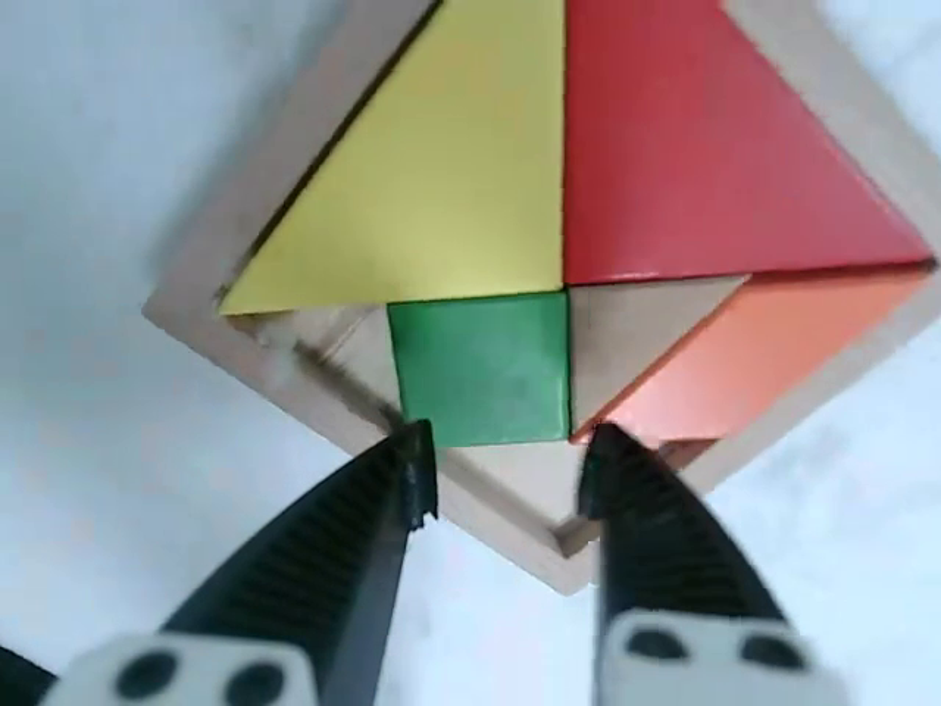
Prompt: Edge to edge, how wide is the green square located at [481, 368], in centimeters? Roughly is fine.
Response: About 4 cm

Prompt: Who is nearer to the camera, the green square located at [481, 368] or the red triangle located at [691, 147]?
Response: The red triangle

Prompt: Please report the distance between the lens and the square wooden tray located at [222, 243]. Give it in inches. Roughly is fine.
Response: About 6 in

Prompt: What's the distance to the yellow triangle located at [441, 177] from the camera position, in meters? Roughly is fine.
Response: About 0.13 m

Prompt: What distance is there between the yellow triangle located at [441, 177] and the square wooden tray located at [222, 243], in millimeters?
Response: About 49 mm

